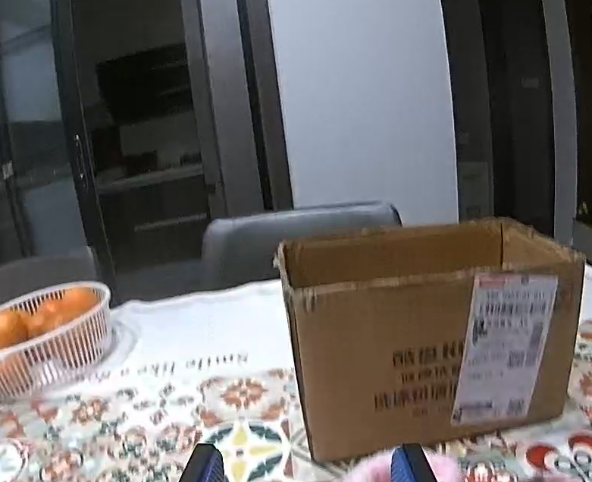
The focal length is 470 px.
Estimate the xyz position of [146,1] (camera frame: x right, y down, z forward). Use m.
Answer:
(-1.118, -1.888, 3.122)

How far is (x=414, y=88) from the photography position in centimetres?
150.9

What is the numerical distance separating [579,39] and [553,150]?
0.772 metres

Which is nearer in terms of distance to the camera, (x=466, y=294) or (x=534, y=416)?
(x=466, y=294)

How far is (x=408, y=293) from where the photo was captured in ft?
1.001

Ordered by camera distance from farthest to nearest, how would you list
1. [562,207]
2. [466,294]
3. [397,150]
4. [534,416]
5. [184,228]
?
1. [184,228]
2. [562,207]
3. [397,150]
4. [534,416]
5. [466,294]

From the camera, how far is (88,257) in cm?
83.4

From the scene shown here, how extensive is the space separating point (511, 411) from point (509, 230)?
18.1cm

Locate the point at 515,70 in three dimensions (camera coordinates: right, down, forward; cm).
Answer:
(155.1, -131.5, 298.8)

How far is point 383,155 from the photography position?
1.559m

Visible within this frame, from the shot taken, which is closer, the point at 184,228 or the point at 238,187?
the point at 238,187

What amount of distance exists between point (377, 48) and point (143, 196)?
96.28 inches

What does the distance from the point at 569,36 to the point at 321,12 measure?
1.691 metres

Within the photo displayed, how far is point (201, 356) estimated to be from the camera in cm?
56.5

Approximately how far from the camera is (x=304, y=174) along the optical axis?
1.561 metres

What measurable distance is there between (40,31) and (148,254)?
222.7 centimetres

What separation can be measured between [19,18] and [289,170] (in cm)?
125.9

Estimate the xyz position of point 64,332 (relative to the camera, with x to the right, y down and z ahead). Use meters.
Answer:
(-0.286, 0.102, 0.518)

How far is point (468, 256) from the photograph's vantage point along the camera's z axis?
0.451m

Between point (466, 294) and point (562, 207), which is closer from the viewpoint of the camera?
point (466, 294)

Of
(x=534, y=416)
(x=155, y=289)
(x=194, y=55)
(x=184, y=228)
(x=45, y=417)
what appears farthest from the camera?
(x=184, y=228)

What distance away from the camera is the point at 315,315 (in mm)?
306

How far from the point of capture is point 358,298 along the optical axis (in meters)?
0.304
